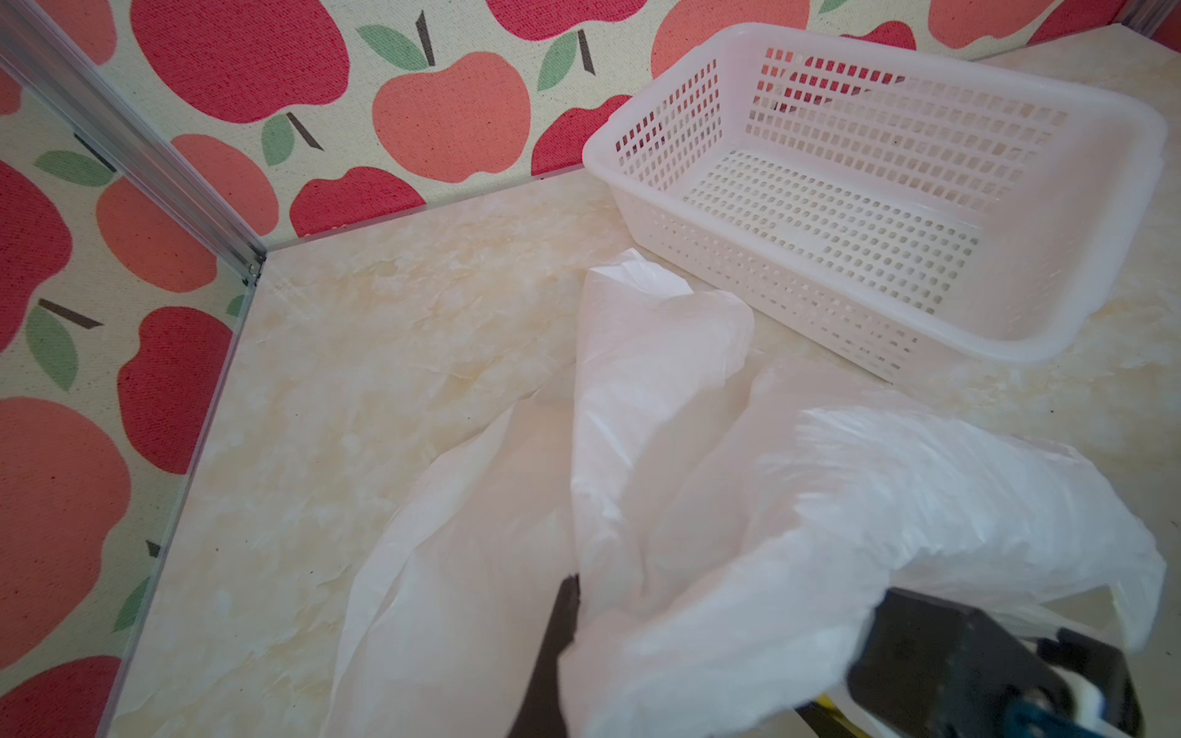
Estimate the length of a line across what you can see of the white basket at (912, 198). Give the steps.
Actual span ≈ 26.6 cm
Edges: (833, 350), (895, 48)
Span in the image = √((895 − 833)² + (350 − 48)²) = 308 px
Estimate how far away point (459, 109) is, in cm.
49.7
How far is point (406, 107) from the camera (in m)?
0.48
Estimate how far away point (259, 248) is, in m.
0.58
